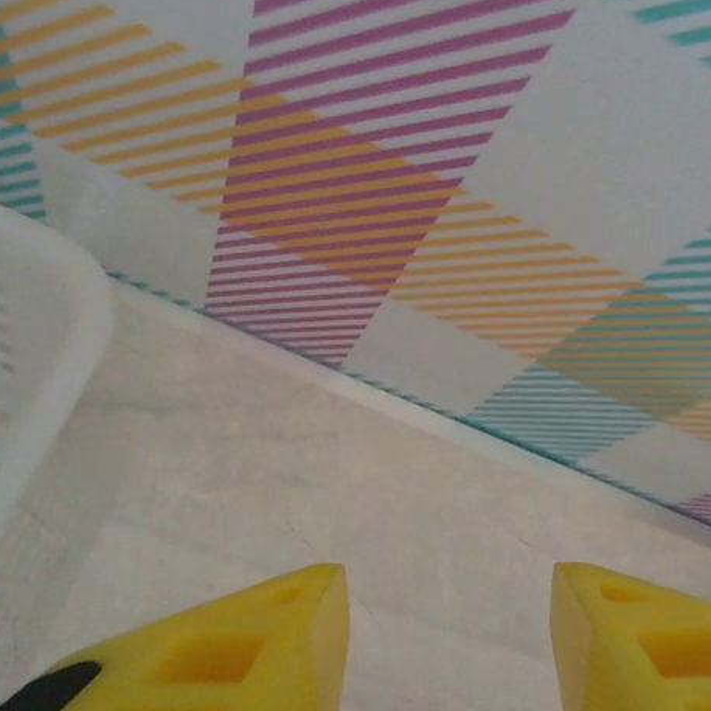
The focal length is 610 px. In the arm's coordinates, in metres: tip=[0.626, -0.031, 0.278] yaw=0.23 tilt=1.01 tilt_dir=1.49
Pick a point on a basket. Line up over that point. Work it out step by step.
Basket: at (19, 346)
Spot straight below the gripper: (227, 657)
Gap right in the image ≈ -0.109 m
Gap up in the image ≈ 0.117 m
Image right, in the arm's axes = (cos(yaw), sin(yaw)) = (cos(0.23), sin(0.23)) = (0.974, 0.228)
Image up, in the arm's axes = (-sin(yaw), cos(yaw)) = (-0.228, 0.974)
Move = gap right * image right + gap up * image up = -0.109 * (0.974, 0.228) + 0.117 * (-0.228, 0.974) = (-0.133, 0.089) m
New position = tip + move = (0.626, -0.031) + (-0.133, 0.089) = (0.493, 0.058) m
Distance to move = sqrt((-0.133)^2 + 0.089^2) = 0.160 m
Lined up before the move (within 0.02 m)? 0.160 >= 0.02, so no
